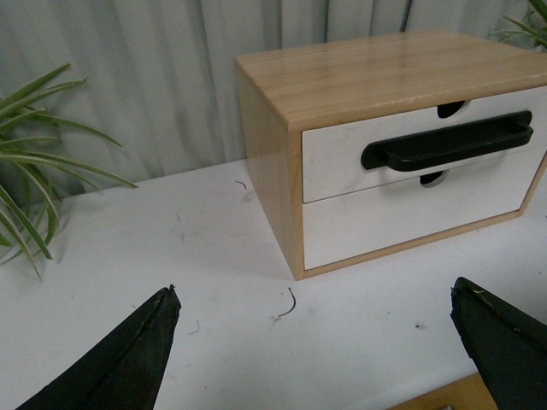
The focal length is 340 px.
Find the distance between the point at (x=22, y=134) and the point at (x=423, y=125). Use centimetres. 54.1
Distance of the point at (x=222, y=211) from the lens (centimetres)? 54.2
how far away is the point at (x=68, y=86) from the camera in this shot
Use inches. 19.2
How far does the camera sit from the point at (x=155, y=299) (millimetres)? 90
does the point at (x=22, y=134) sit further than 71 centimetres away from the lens Nope
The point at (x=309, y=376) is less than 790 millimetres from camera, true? Yep
